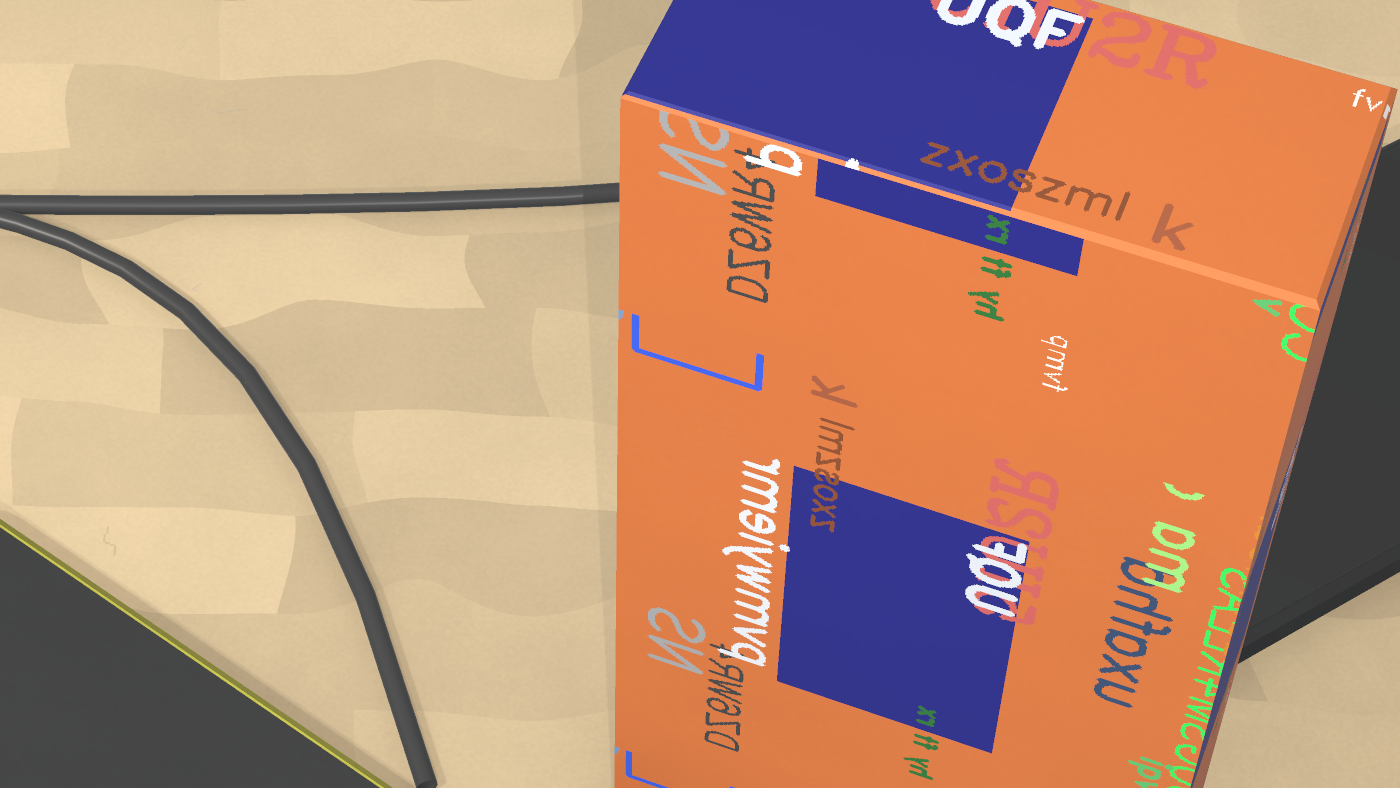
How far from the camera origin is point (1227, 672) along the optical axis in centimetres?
48.3

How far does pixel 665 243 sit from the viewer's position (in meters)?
0.431

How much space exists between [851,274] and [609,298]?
203 millimetres

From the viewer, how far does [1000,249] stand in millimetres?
408

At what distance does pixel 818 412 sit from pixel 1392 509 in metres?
0.176

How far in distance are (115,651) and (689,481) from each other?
5.40 inches

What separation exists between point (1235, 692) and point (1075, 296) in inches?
7.14

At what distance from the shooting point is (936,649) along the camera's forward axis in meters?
0.478

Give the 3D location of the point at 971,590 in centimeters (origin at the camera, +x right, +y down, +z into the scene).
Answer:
(3.7, 2.7, 46.4)

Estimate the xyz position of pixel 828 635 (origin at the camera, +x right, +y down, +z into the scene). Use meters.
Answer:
(0.018, 0.034, 0.486)

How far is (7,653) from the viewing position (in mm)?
563

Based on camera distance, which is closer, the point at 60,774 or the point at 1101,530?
the point at 1101,530

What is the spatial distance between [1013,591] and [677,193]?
79 millimetres

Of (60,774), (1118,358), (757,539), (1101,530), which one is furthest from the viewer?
(60,774)

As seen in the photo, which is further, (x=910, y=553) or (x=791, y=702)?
(x=791, y=702)

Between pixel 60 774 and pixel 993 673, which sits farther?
pixel 60 774

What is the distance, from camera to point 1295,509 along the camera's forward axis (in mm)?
587

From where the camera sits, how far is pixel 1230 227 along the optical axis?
15.80 inches

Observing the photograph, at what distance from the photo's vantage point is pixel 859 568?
1.542 ft

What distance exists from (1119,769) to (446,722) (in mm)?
130

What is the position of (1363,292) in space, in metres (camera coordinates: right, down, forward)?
(0.120, -0.018, 0.616)

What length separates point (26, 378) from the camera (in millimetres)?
607

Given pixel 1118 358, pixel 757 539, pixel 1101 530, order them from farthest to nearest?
pixel 757 539 > pixel 1101 530 > pixel 1118 358
